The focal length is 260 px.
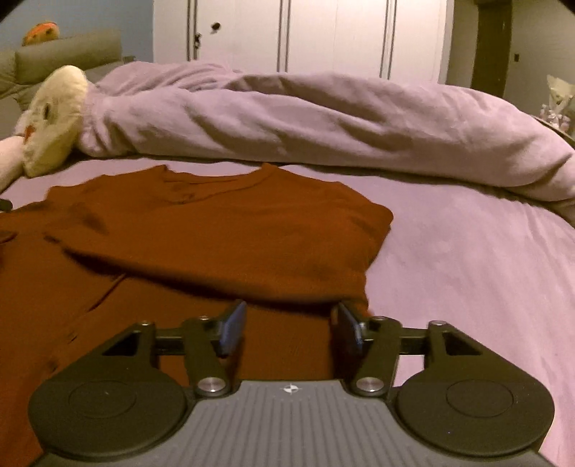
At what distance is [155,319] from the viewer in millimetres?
172

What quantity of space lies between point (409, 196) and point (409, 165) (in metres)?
0.067

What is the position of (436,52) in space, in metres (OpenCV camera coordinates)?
(1.119, -1.455, 1.445)

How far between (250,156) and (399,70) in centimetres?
191.1

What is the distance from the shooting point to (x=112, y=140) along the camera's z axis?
46.2 centimetres

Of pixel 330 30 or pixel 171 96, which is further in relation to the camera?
pixel 330 30

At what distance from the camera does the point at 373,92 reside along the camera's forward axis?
368 mm

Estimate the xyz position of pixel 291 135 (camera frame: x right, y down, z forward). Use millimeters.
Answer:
(2, -164, 392)

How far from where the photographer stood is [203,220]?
0.278 metres

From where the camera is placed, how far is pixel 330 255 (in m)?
0.210

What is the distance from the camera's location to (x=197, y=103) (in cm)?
42.5

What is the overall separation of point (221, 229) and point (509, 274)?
1.045 feet

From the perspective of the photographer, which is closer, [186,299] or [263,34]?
[186,299]

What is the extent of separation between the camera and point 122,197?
1.066ft

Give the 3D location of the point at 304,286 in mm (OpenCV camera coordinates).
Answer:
(10, 32, 192)

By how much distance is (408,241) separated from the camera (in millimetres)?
274

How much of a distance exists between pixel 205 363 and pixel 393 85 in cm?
45.3

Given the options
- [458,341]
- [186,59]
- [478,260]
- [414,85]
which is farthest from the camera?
[186,59]

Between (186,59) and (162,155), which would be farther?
(186,59)

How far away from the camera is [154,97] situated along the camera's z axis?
452mm

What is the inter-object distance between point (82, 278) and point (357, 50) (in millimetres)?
2160

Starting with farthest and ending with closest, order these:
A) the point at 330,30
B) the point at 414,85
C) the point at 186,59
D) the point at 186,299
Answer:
the point at 186,59, the point at 330,30, the point at 414,85, the point at 186,299

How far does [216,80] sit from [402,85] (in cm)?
44.6
